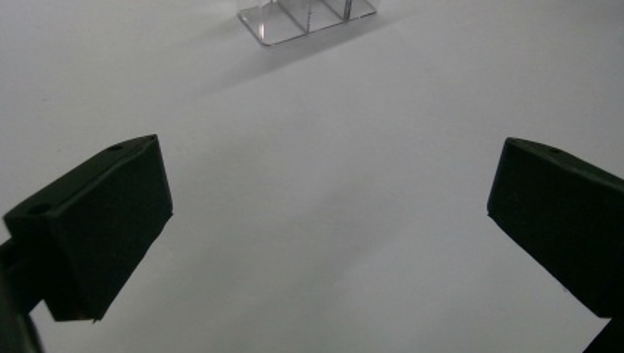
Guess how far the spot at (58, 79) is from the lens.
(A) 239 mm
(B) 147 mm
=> A
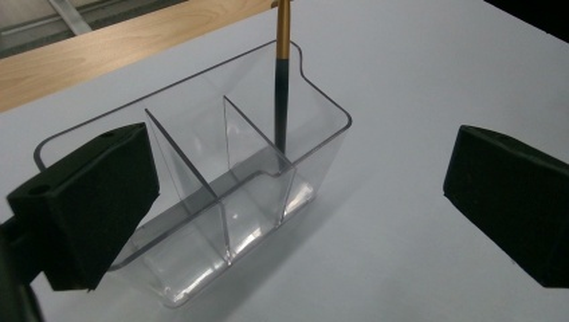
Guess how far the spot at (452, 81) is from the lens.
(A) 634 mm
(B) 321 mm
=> B
